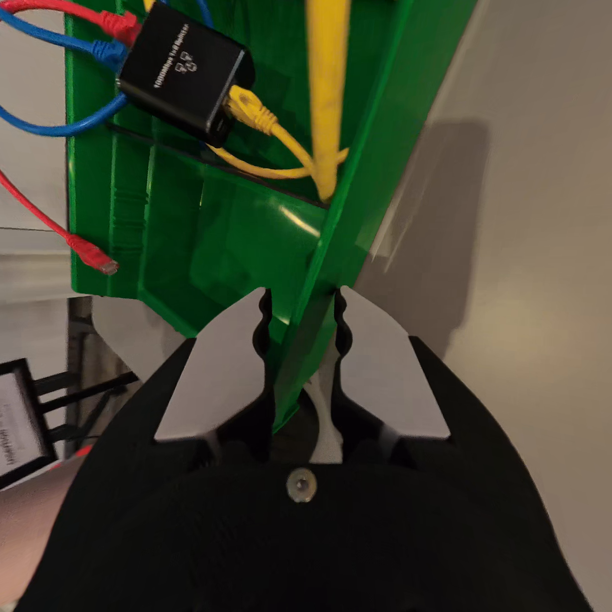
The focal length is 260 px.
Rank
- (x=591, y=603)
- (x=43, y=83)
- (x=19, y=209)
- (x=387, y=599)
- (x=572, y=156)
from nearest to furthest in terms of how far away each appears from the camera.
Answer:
(x=387, y=599) < (x=572, y=156) < (x=591, y=603) < (x=43, y=83) < (x=19, y=209)

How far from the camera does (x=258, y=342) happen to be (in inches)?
3.79

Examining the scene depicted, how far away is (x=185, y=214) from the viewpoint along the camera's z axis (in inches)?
9.84

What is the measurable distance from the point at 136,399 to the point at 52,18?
2.663 meters

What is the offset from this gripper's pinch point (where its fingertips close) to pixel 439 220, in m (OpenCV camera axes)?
(0.084, -0.046, 0.015)

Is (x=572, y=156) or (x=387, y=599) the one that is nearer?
(x=387, y=599)

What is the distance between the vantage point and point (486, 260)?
15.1 centimetres

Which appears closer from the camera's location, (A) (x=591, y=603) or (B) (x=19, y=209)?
(A) (x=591, y=603)

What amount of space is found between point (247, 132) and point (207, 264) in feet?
0.414

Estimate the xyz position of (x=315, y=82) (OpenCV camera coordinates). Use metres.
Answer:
(0.003, -0.063, 0.072)

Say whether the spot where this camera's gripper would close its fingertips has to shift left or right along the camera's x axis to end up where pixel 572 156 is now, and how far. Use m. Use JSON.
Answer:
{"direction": "right", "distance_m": 0.132}

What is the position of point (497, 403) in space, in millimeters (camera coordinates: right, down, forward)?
(119, 61, 160)

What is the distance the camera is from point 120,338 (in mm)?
415

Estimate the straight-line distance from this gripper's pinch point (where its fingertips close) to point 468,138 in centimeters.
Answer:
12.8

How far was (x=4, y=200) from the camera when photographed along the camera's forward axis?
1764mm

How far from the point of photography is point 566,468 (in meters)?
0.147

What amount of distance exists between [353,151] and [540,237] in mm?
118

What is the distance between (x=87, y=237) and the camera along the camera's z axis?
0.658 ft

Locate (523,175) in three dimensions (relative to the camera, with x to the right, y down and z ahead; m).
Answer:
(0.115, -0.069, 0.136)

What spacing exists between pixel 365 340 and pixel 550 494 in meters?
0.171

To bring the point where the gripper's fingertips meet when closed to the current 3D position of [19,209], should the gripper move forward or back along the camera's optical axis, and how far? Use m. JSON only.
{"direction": "forward", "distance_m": 1.692}

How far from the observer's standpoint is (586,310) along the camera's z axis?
0.434 feet

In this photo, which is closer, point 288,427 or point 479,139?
point 479,139

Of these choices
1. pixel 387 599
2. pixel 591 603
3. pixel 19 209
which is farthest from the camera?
pixel 19 209

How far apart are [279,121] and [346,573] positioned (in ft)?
0.793

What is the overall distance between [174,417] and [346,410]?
1.79 inches

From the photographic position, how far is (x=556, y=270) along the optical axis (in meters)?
0.136
